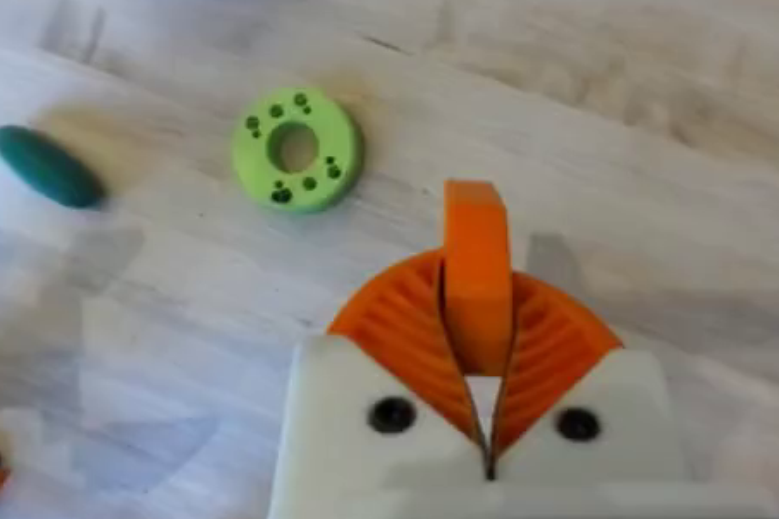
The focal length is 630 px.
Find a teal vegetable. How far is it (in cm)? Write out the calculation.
Location: (47, 167)
Endpoints: (32, 188), (64, 146)
Size in the image = sqrt((64 - 32)**2 + (188 - 146)**2) = 53 px
Real size ~ 3.8 cm
Depth = focal length * real size / size in the image = 630 * 3.8 / 53 = 45.2 cm
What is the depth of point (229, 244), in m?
0.460
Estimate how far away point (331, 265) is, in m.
0.454
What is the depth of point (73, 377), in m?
0.460
